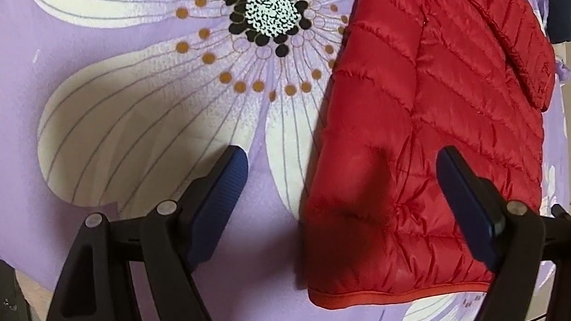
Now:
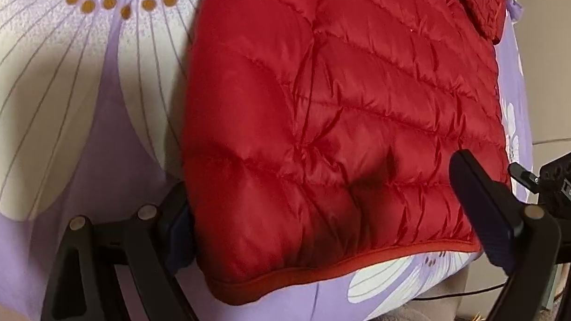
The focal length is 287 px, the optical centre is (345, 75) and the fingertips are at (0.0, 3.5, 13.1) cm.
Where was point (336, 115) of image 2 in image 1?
[424, 183]
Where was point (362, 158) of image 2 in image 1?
[438, 216]
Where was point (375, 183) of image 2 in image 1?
[444, 235]
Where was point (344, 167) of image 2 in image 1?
[425, 222]
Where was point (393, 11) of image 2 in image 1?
[467, 97]
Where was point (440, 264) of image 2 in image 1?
[474, 306]
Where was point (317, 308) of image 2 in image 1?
out of view
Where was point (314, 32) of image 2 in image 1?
[412, 118]
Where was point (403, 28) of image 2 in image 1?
[473, 111]
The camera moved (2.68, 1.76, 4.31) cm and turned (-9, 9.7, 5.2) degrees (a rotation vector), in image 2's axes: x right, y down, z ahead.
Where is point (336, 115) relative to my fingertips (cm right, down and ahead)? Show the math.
In image 1: (424, 183)
Lens distortion: too large to triangulate
Estimated depth ~ 12.5 cm
Right of the camera = (x - centre x) * depth / focal length = (336 - 345) * 12.5 / 287 = -0.4 cm
Down from the camera = (y - centre y) * depth / focal length = (115 - 75) * 12.5 / 287 = 1.7 cm
From the fingertips = (right, down, depth) - fingertips = (-0.4, 1.7, 12.5) - (0.0, 3.5, 13.1) = (-0.4, -1.8, -0.6) cm
If I closed now, would that point be between the fingertips? maybe
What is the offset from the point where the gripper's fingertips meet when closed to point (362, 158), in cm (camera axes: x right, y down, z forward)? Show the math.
In image 1: (438, 216)
Lens distortion: too large to triangulate
Estimated depth ~ 12.6 cm
Right of the camera ~ 0.8 cm
Down from the camera ~ 3.8 cm
From the fingertips = (right, down, depth) - fingertips = (0.8, 3.8, 12.6) - (0.0, 3.5, 13.1) = (0.8, 0.3, -0.5) cm
If I closed now, would that point be between the fingertips? yes
